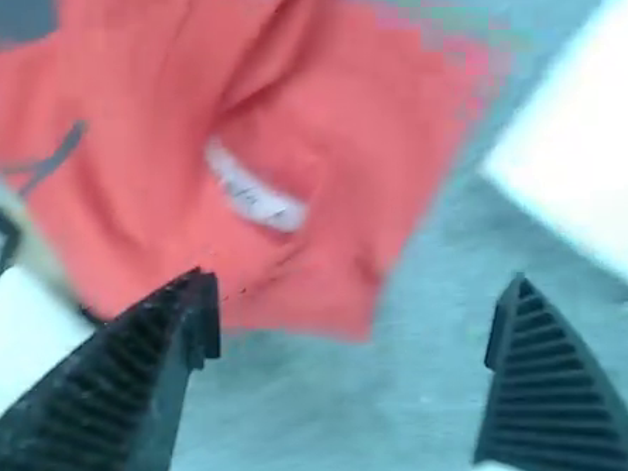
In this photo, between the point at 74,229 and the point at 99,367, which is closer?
the point at 99,367

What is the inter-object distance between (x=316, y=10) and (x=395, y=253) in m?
0.09

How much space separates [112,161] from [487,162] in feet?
0.40

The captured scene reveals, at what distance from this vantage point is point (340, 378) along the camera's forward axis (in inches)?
10.10

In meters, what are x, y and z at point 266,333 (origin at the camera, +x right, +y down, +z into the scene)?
(-0.018, 0.037, 0.244)

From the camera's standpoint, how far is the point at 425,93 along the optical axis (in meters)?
0.20

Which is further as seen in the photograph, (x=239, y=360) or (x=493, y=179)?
(x=239, y=360)

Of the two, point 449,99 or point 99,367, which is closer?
point 99,367

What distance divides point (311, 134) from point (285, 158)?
0.01 metres

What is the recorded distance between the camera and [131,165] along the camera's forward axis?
206 mm

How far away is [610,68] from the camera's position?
192 millimetres

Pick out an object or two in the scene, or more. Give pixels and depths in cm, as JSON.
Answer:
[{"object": "red shirt", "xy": [277, 112], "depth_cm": 19.7}]

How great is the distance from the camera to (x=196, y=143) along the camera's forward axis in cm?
20.2

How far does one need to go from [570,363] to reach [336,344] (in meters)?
0.15

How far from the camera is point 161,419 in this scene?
0.10 metres

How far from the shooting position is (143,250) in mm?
223

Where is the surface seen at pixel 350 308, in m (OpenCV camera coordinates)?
(0.013, 0.027, 0.239)

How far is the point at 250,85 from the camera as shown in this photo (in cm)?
19.1
